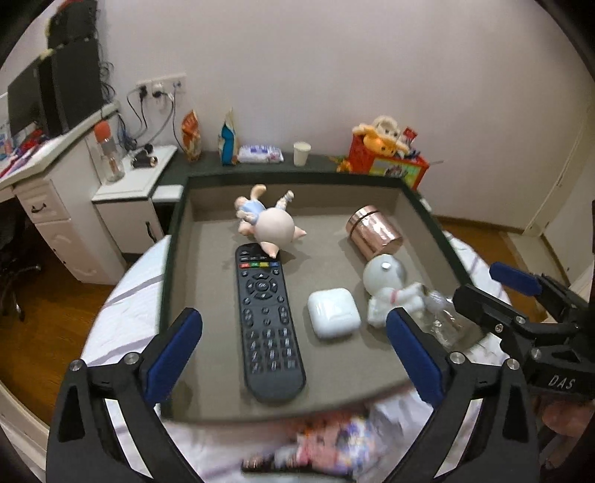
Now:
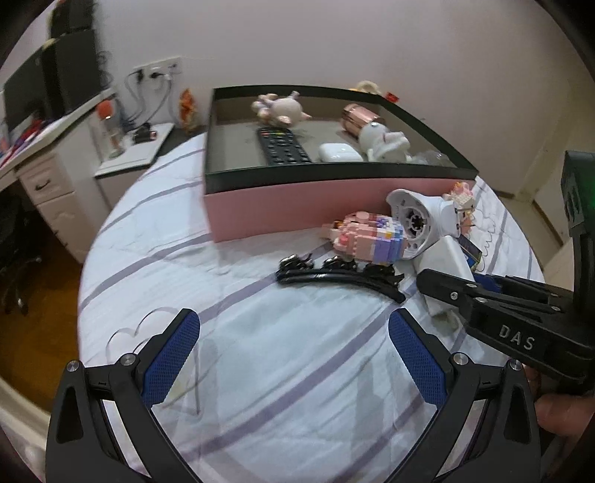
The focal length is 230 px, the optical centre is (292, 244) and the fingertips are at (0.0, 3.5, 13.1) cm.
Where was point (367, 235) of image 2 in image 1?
[328, 460]
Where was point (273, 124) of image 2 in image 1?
[257, 241]
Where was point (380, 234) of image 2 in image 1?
[340, 461]
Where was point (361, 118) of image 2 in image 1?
[371, 235]
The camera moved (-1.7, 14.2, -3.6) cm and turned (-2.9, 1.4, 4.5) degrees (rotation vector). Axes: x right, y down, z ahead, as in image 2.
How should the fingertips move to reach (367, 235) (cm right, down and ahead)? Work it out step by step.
Same point in image 1: (328, 460)
Lens distortion: too large to triangulate
Estimated depth ~ 14.4 cm
Right of the camera ~ 4.9 cm
Down from the camera ~ -0.6 cm
From the fingertips = (right, down, depth) - fingertips = (4.9, -0.6, 14.4) - (0.0, 3.5, 13.1) = (4.9, -4.1, 1.3) cm
Is that point where the fingertips would close? no
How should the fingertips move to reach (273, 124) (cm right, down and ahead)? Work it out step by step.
Same point in image 1: (257, 241)
Lens distortion: too large to triangulate
Estimated depth ~ 26.4 cm
Right of the camera ~ -2.4 cm
Down from the camera ~ -15.3 cm
From the fingertips = (right, down, depth) - fingertips = (-2.4, -15.3, 26.4) - (0.0, 3.5, 13.1) = (-2.4, -18.8, 13.3) cm
Is that point where the fingertips would close? no
